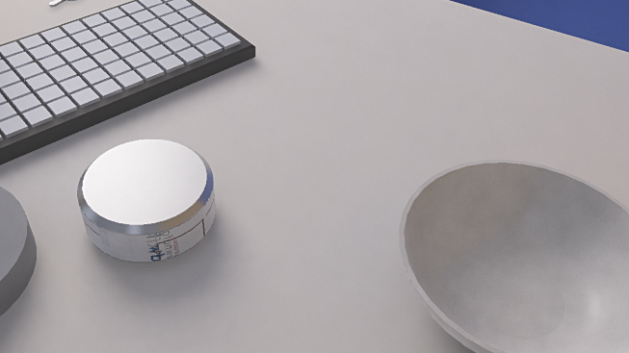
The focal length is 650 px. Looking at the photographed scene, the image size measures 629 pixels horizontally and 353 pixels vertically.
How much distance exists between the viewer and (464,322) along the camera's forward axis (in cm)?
38.3

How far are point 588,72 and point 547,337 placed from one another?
29.6 cm

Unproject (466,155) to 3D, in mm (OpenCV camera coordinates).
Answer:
(115, -16, 497)

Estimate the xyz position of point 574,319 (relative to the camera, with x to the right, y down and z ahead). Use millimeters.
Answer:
(153, 84, 389)

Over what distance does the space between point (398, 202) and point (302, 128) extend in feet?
0.333

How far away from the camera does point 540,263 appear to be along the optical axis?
0.419 meters

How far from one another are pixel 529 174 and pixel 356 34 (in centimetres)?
24.9

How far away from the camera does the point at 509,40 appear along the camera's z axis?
61.6 cm

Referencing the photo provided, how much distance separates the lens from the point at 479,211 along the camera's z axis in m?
0.429

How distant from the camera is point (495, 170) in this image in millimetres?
424

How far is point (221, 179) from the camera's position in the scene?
0.464m

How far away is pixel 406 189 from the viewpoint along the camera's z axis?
0.467m

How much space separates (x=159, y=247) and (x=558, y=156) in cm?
30.4

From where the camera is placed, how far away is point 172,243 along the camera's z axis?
15.65 inches
